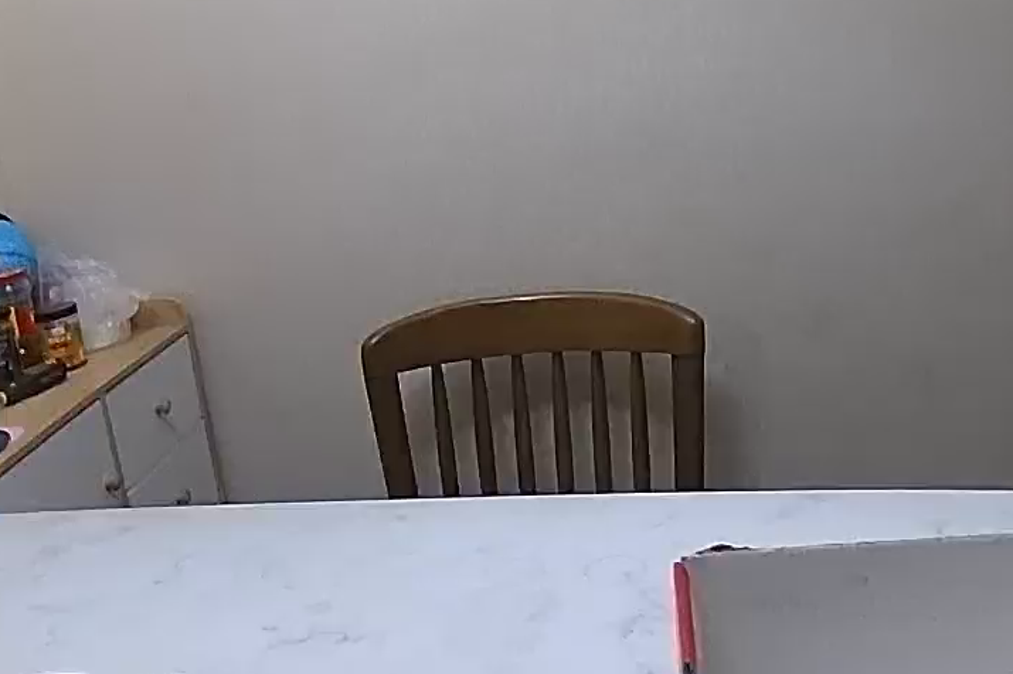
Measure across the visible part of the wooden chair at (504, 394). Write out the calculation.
True span: about 44.6 cm
Endpoints: (365, 397), (704, 390)
Span in pixels = sqrt((704 - 365)^2 + (397 - 390)^2) = 339 px
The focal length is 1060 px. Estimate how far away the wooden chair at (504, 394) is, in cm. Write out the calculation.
Distance from the camera = focal length * true span / span in pixels = 1060 * 44.6 / 339 = 139.5 cm
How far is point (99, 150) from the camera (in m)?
1.35
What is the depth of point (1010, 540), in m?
0.52
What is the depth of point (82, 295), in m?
1.32
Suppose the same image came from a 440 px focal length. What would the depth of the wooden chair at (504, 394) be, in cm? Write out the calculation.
Distance from the camera = focal length * true span / span in pixels = 440 * 44.6 / 339 = 57.9 cm
